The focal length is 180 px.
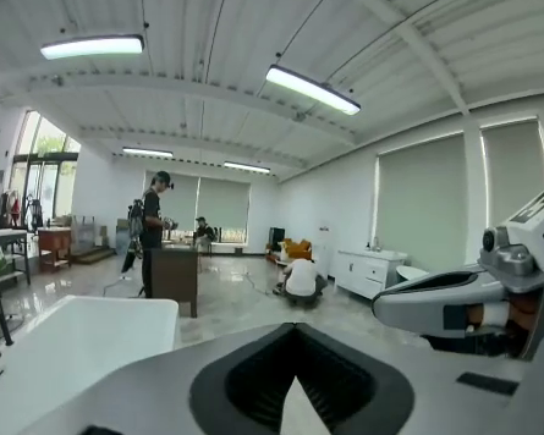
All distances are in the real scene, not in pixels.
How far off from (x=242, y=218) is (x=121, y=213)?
3.10m

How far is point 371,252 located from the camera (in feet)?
7.52

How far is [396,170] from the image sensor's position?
2449mm

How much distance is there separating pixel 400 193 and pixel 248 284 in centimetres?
279.3

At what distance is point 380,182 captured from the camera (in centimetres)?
270.6

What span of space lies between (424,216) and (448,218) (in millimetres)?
317

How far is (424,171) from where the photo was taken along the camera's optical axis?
79.58 inches

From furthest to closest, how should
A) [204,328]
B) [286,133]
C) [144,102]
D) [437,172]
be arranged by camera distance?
[286,133] → [144,102] → [437,172] → [204,328]

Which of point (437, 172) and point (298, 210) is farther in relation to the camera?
point (298, 210)

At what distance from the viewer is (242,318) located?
1.81 metres

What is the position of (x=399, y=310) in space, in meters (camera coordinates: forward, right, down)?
(0.120, 0.104, 0.076)

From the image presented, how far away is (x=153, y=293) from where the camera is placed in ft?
5.10

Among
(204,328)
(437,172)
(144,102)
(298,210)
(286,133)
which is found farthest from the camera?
(298,210)

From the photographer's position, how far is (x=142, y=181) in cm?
418.8

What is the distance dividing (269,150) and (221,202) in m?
1.81

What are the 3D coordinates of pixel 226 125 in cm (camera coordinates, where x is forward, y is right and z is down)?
(312.6, -81.0, -163.5)

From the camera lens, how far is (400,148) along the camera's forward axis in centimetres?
236.4

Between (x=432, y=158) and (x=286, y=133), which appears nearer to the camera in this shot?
(x=432, y=158)

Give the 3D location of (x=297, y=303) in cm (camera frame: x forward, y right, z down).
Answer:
(225.1, 32.7, 113.6)

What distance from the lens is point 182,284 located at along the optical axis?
1681 mm

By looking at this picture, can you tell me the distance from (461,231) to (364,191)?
1.66m

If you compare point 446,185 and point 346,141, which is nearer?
point 446,185

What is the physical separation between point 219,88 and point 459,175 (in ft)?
10.24
